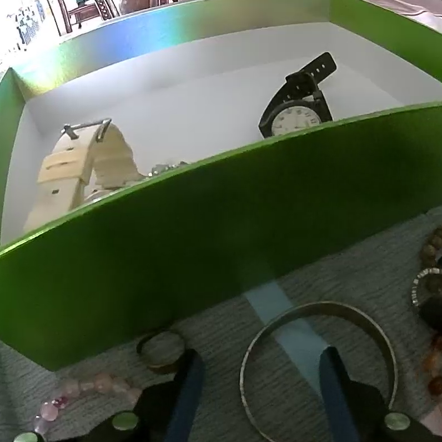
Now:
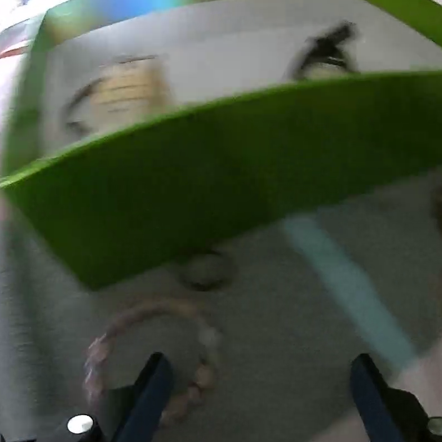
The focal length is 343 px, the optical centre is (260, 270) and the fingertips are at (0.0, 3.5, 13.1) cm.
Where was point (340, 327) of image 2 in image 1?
[307, 414]
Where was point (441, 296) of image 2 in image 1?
[424, 367]
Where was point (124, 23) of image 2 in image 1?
[93, 74]
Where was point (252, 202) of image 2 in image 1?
[217, 273]
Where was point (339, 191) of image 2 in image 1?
[315, 250]
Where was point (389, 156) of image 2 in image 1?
[370, 205]
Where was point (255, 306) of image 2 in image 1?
[216, 390]
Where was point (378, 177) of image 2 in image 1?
[359, 229]
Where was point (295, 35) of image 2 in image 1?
[275, 73]
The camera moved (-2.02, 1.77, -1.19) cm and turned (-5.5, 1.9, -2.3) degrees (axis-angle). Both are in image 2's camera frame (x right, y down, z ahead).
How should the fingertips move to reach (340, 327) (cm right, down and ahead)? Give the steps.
Match in image 1: (307, 414)
Lens distortion: large, but it mostly cancels out here
Without the rotation = (307, 414) rotated by (5.5, -1.9, 2.3) degrees = (289, 378)
Parallax in x = 289 - 340 = -51 px
Pixels from centre = 289 - 260 = 29 px
Depth = (focal length · move right - pixels from centre · move ahead) / parallax = (343 · (-2.02) - 29 · (-1.19)) / (-51) = (-692.86 - (-34.51)) / (-51) = -658.35 / (-51) = 12.9 cm
Right of the camera = (x - centre x) · depth / focal length = (340 - 260) · 12.9 / 343 = 3.0 cm
Down from the camera = (y - centre y) · depth / focal length = (327 - 270) · 12.9 / 343 = 2.1 cm
Offset = (right, down, depth) - fingertips = (3.0, 2.1, 12.9) - (0.0, 3.5, 13.1) = (3.0, -1.4, -0.2) cm
If I closed now, would that point be between the fingertips? maybe
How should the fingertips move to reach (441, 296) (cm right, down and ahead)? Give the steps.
Match in image 1: (424, 367)
Lens distortion: too large to triangulate
Depth ≈ 14.1 cm
Right of the camera ≈ 8.3 cm
Down from the camera ≈ 1.2 cm
Offset = (right, down, depth) - fingertips = (8.3, 1.2, 14.1) - (0.0, 3.5, 13.1) = (8.3, -2.3, 1.0) cm
If I closed now, would that point be between the fingertips? no
